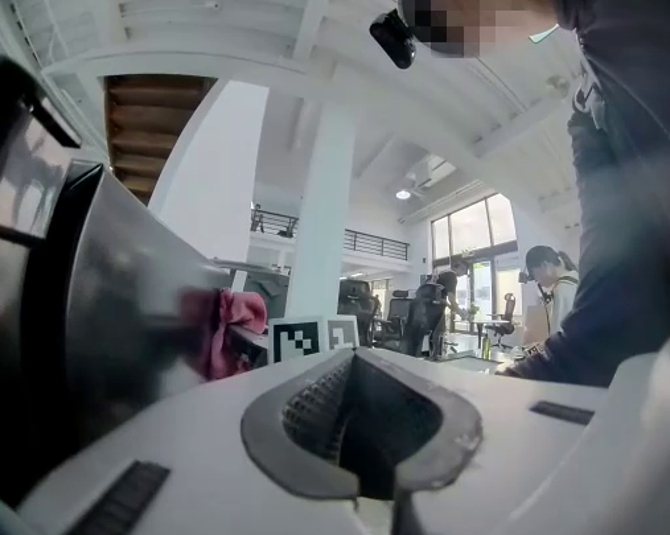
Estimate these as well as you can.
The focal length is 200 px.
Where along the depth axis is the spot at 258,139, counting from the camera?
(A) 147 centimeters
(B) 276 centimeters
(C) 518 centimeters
(B)

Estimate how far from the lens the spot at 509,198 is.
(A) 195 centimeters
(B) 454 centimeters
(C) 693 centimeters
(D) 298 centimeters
(A)

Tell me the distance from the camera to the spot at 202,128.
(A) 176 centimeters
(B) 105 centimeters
(B)

